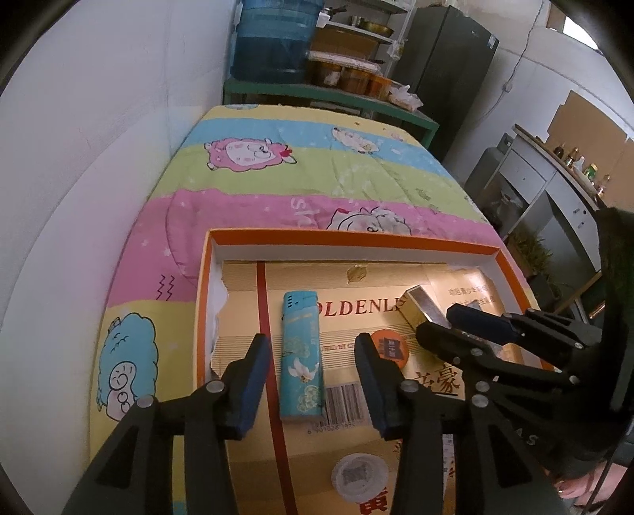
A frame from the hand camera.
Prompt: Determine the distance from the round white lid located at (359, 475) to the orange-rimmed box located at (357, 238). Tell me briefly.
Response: Somewhere around 161 millimeters.

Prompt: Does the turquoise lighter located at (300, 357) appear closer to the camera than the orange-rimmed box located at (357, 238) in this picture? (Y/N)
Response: Y

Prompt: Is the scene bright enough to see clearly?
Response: Yes, the scene is well lit and the objects in the box are easy to make out.

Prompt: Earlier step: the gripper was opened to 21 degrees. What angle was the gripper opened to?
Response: The gripper was opened to 21 degrees.

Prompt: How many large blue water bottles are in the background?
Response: There is one large blue water bottle.

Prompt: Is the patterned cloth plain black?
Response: No, it's multicoloured.

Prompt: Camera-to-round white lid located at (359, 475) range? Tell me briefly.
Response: Roughly 102 millimeters from the viewpoint.

